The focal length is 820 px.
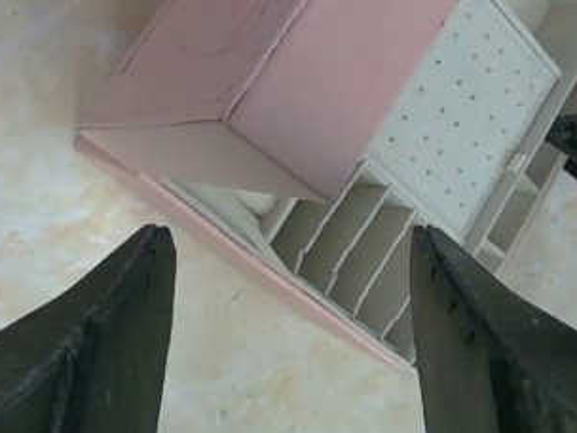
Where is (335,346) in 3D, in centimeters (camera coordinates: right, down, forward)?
(2.7, 7.3, 48.0)

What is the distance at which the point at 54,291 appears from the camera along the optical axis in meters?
0.384

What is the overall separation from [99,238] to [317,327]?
14.2 centimetres

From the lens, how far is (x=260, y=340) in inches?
17.75

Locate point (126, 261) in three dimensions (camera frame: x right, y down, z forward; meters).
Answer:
(-0.024, 0.006, 0.124)

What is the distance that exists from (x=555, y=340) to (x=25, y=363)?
2.26 inches

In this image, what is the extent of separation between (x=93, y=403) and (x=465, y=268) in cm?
5.7

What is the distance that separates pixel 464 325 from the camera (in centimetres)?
10.5

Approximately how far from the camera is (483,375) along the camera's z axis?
9.4 cm

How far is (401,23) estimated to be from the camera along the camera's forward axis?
6.02 inches

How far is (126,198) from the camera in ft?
1.291

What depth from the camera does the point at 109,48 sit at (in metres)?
0.374

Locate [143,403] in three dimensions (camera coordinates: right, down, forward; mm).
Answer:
(-20, 26, 117)

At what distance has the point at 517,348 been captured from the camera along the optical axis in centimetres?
9.1

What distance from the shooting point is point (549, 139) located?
0.463 metres

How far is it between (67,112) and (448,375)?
0.292 metres
